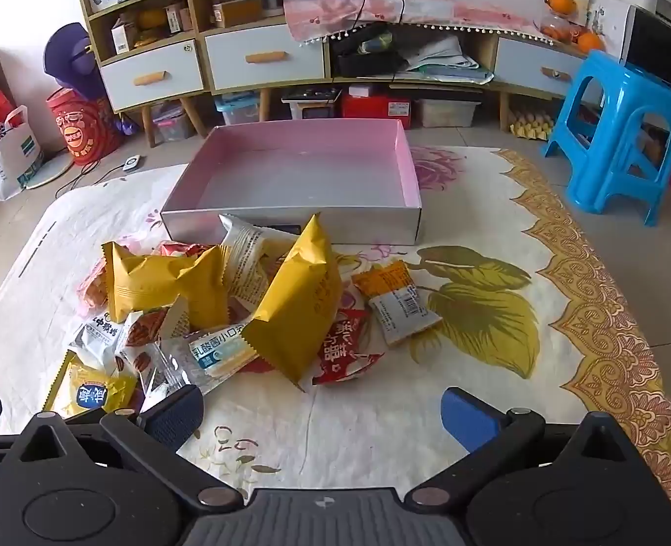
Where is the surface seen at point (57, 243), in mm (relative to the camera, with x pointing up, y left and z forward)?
(50, 383, 398)

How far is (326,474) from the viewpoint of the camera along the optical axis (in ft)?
0.691

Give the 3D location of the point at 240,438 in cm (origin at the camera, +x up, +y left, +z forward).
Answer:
(-11.4, 6.6, 22.9)

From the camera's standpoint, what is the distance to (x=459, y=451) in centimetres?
21.6

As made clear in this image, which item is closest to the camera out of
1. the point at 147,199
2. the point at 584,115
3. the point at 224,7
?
the point at 147,199

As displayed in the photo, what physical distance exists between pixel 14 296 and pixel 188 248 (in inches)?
11.44

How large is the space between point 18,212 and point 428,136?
1.665 meters

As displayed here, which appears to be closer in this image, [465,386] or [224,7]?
[465,386]

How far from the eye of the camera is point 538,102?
49.02 inches

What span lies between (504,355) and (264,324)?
0.190m

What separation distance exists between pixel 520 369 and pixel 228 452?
0.229 metres

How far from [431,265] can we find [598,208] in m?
0.918

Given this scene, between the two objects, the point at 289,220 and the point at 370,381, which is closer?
the point at 370,381

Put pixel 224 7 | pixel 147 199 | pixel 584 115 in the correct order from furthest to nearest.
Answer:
1. pixel 584 115
2. pixel 224 7
3. pixel 147 199

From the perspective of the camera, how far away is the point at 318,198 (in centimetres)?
40.6

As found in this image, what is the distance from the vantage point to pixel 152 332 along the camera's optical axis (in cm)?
24.2

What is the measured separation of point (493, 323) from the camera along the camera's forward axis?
11.31 inches

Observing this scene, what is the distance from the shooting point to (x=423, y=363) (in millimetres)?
265

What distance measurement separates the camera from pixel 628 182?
2.630 ft

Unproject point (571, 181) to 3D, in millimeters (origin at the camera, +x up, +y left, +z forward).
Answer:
(296, -728, 936)

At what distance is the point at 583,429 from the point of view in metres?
0.066

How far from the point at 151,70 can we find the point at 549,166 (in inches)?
54.12

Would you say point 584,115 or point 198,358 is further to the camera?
point 584,115
